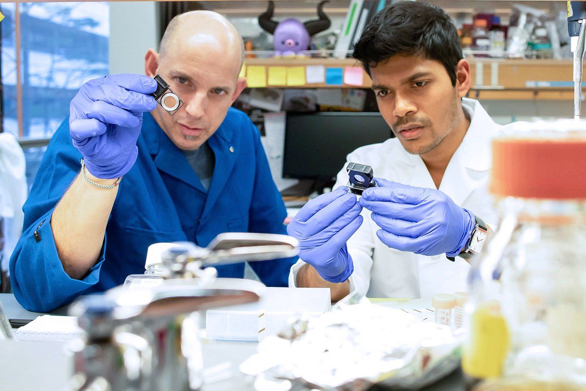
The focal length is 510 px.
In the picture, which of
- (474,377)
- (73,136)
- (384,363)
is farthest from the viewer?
(73,136)

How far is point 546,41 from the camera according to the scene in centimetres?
278

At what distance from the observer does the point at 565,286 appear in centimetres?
38

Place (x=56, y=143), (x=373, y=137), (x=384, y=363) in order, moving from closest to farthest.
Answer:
(x=384, y=363) < (x=56, y=143) < (x=373, y=137)

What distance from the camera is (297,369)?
0.50m

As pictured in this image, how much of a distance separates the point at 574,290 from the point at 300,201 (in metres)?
2.56

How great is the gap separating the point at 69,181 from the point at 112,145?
0.23 m

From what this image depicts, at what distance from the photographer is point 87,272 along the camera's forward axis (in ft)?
3.85

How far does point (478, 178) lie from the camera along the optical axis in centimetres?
150

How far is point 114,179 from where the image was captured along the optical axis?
3.79 ft

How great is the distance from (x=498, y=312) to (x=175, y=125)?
118cm

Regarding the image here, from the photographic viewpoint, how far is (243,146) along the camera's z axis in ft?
5.50

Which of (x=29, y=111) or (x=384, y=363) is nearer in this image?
(x=384, y=363)

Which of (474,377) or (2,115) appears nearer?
(474,377)

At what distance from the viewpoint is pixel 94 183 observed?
1.14 metres

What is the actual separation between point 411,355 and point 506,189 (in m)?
0.21

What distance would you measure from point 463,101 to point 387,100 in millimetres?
370

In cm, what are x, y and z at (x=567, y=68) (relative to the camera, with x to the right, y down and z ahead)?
(142, -66, 266)

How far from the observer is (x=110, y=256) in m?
1.38

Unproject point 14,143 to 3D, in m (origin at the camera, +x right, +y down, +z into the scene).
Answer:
(-1.24, -0.23, 2.30)

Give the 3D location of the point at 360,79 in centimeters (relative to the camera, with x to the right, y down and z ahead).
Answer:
(36, -61, 270)

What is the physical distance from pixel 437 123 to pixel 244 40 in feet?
6.06

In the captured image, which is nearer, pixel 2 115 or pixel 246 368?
pixel 246 368
